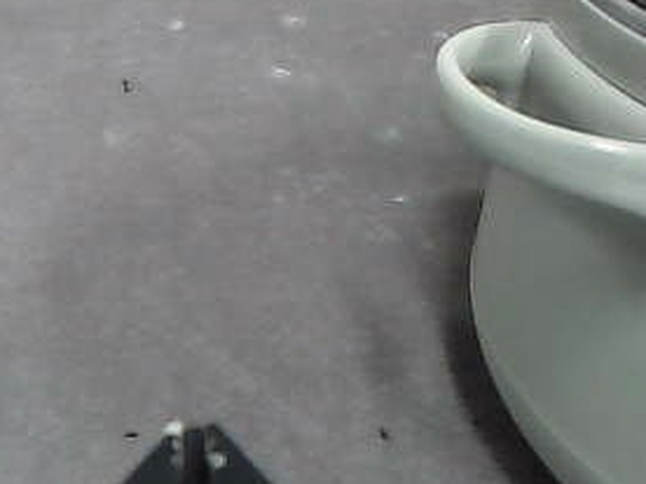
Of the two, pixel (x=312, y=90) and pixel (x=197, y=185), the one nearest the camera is pixel (x=197, y=185).
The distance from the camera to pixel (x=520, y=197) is 0.27 m.
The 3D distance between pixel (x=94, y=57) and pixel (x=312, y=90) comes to 0.11 m.
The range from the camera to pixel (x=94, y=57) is 0.53 m.
